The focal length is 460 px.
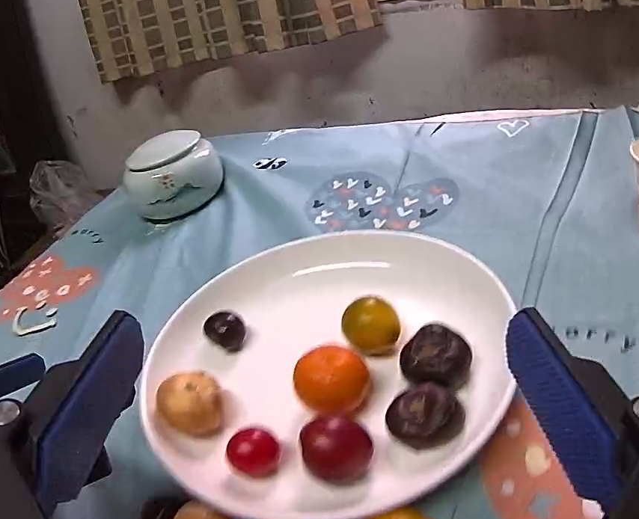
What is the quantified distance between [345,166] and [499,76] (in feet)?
2.082

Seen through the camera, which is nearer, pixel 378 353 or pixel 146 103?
pixel 378 353

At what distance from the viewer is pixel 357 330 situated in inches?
12.04

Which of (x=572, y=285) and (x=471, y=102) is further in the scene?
(x=471, y=102)

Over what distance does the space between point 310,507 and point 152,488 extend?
11.2 cm

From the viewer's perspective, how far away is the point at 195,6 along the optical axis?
106.1cm

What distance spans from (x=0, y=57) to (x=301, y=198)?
4.706 ft

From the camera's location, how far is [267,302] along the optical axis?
0.388 meters

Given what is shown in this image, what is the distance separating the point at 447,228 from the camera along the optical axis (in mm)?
423

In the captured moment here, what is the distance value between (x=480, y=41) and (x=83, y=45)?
1.238 meters

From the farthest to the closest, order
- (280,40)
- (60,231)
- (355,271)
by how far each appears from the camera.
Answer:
(60,231) → (280,40) → (355,271)

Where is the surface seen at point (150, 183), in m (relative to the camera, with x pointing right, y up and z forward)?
(-0.214, 0.091, 0.547)

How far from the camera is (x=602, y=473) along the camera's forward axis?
0.214ft

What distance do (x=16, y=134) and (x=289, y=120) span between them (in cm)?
104.0

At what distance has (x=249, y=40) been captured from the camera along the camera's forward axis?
1.001m

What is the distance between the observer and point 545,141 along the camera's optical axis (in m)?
0.487

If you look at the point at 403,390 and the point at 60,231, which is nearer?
the point at 403,390

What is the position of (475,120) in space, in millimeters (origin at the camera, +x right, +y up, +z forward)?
(210, 181, 571)

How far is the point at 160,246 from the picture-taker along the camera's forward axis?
523 millimetres

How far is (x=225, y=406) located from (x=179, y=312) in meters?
0.092

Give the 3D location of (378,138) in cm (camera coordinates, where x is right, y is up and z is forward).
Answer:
(7.9, 16.0, 59.5)

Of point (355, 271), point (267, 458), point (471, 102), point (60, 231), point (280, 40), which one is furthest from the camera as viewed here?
point (60, 231)

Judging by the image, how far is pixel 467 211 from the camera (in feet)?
1.417
